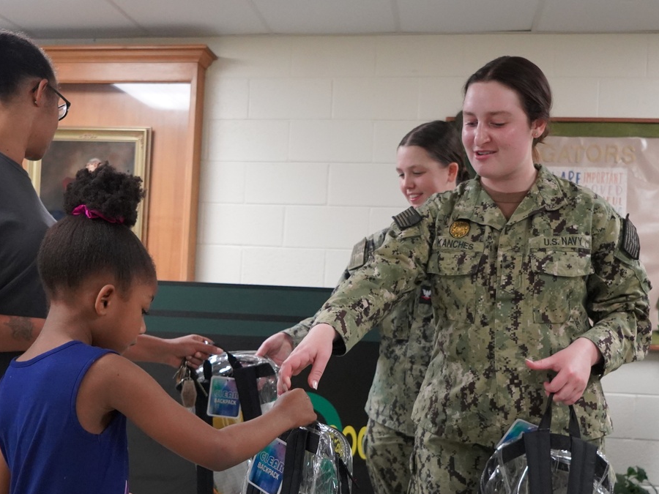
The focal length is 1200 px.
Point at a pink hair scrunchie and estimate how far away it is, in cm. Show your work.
Position in the image: (96, 214)
Endpoints: (74, 208), (123, 222)
Apparent span = √((123 − 74)² + (222 − 208)²) = 51 px
Actual span ≈ 7.6 cm
Depth = focal length × actual span ÷ apparent span = 1200 × 7.6 ÷ 51 = 178.8 cm
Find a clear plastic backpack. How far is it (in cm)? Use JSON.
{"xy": [225, 408], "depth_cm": 213.6}
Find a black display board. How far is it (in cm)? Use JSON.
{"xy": [175, 478], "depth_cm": 289.5}
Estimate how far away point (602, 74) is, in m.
3.739
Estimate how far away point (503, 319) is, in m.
1.990
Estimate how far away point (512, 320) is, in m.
1.987
